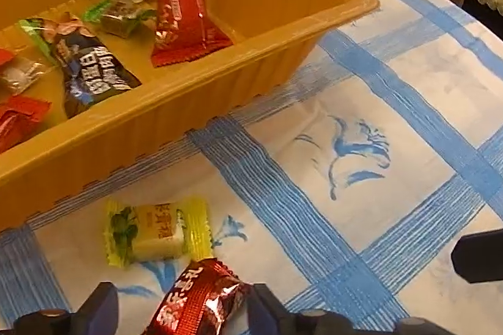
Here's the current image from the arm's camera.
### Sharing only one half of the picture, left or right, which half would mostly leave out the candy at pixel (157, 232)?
right

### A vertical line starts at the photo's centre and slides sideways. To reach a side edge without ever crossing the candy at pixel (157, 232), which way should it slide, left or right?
right

